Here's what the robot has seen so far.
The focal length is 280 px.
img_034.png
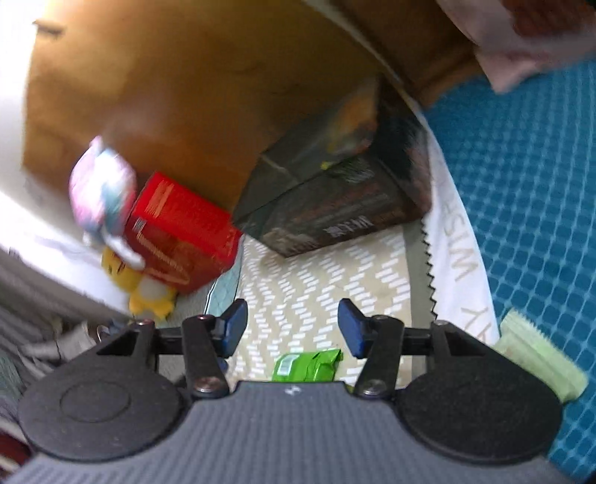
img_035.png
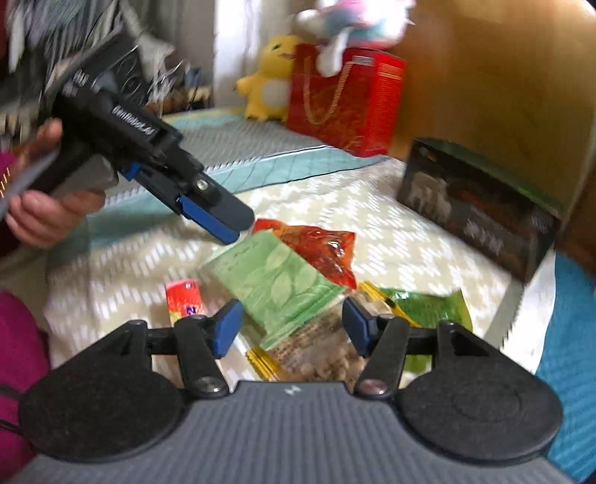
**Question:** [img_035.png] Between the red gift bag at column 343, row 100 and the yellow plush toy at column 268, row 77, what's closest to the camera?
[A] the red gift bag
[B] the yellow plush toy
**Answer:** [A] the red gift bag

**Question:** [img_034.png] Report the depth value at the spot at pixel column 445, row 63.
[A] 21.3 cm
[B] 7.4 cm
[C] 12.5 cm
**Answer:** [A] 21.3 cm

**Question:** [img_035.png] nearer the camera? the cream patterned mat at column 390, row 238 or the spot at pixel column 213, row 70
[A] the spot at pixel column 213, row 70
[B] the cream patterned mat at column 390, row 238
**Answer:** [B] the cream patterned mat at column 390, row 238

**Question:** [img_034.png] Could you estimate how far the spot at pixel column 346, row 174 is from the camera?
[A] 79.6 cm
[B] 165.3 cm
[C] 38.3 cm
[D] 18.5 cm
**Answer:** [D] 18.5 cm

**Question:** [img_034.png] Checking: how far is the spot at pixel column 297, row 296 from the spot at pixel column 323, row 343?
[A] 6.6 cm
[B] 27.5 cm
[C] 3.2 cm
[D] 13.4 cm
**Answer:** [A] 6.6 cm

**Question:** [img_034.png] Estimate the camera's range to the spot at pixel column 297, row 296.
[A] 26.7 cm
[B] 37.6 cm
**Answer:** [A] 26.7 cm

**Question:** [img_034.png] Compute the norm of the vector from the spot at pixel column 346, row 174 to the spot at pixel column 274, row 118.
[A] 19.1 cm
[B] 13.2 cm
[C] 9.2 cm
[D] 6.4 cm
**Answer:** [A] 19.1 cm

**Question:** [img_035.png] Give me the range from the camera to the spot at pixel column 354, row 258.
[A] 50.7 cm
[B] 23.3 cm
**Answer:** [B] 23.3 cm

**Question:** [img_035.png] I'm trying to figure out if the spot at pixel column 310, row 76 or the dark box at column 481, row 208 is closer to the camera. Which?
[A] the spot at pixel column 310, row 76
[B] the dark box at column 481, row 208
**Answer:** [B] the dark box at column 481, row 208

